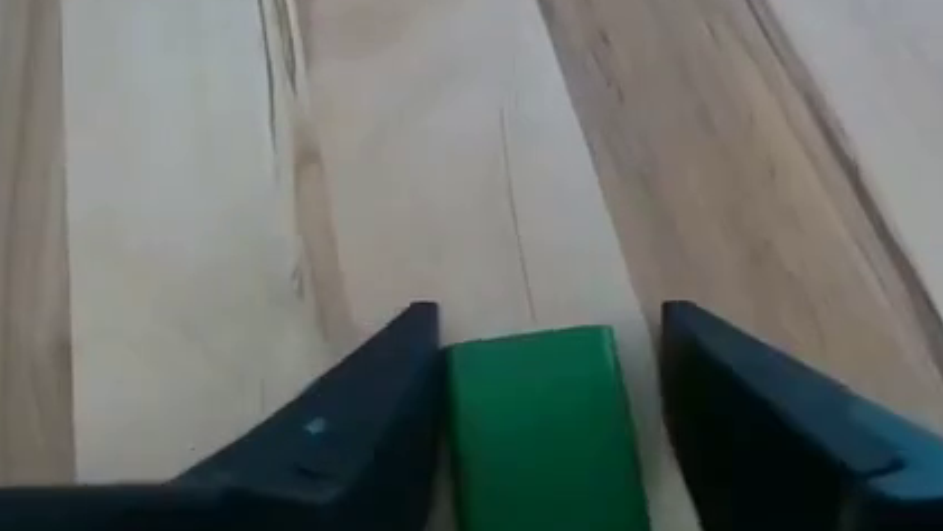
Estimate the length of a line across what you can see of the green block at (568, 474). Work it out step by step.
Physical size ≈ 2.2 cm
Endpoints: (455, 487), (639, 466)
Size in the image = √((639 - 455)² + (487 - 466)²) = 185 px
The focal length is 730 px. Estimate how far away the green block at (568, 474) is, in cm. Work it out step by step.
Depth = focal length · physical size / size in the image = 730 · 2.2 / 185 = 8.7 cm
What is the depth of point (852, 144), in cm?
10.4
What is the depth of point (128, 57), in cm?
11.0
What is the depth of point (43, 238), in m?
0.10
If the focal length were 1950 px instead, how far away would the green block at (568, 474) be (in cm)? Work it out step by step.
Depth = focal length · physical size / size in the image = 1950 · 2.2 / 185 = 23.2 cm
